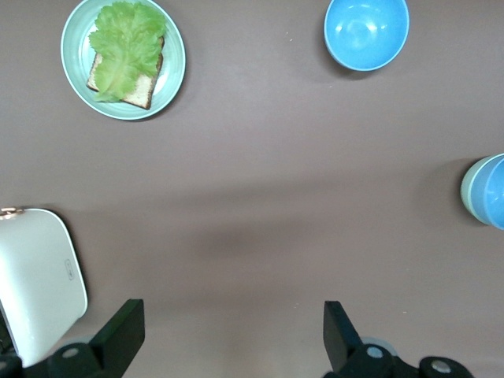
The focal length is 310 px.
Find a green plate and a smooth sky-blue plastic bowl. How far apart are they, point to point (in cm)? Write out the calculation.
Green plate: at (77, 54), depth ≈ 51.4 cm
Smooth sky-blue plastic bowl: at (365, 31), depth ≈ 52.2 cm
Offset in the image plane ≈ 49.3 cm
Depth offset = 52.2 − 51.4 = 0.8 cm
Total distance = √(offset in the image plane² + depth offset²) = √(49.3² + 0.8²) = 49.3 cm
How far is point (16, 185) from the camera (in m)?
0.56
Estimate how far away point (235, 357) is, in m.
0.65
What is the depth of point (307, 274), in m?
0.61
